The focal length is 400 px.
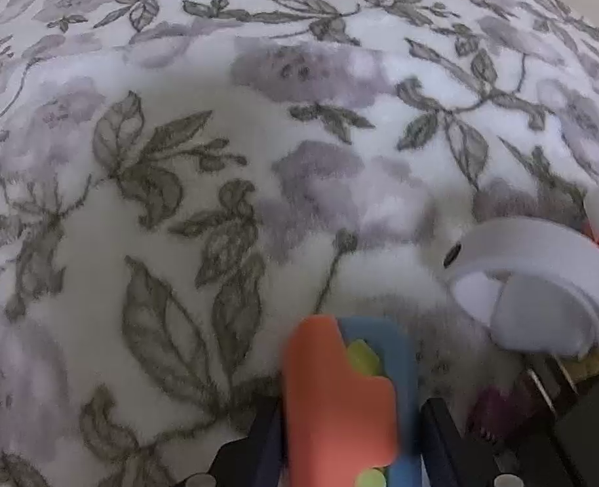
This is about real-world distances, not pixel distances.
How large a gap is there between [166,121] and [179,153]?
22 mm

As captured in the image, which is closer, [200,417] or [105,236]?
[200,417]

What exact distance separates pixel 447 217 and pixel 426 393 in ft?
0.23

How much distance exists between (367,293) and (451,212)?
0.05 m

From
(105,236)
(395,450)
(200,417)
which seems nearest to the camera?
(395,450)

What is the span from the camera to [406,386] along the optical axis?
0.11 meters

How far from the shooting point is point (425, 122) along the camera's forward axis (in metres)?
0.18

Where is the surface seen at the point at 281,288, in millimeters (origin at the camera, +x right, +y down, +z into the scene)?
(-6, 15, 138)

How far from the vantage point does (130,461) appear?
0.11m

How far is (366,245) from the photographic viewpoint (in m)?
0.15

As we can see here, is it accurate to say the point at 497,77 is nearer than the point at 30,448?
No

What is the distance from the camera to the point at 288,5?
219mm

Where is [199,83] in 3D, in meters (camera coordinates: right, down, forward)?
(-0.049, -0.078, 0.180)

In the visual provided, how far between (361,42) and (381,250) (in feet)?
0.42

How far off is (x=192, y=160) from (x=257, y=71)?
0.192 ft

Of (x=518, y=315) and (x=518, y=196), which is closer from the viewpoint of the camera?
(x=518, y=315)

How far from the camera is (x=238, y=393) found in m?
0.12

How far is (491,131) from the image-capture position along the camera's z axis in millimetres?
179

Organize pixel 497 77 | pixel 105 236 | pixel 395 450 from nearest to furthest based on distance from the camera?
pixel 395 450 < pixel 105 236 < pixel 497 77

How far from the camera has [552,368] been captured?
0.359ft

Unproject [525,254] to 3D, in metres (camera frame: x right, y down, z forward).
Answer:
(0.063, 0.001, 0.101)

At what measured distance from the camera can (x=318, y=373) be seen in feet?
0.34

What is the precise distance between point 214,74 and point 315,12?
0.272ft
